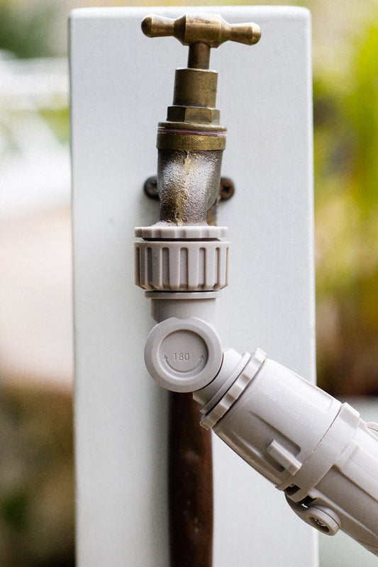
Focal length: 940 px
the hexagonal brass nut longest dimension: 27 mm
length (the brass cross handle): 59 mm
the brass tap actual length: 107 mm
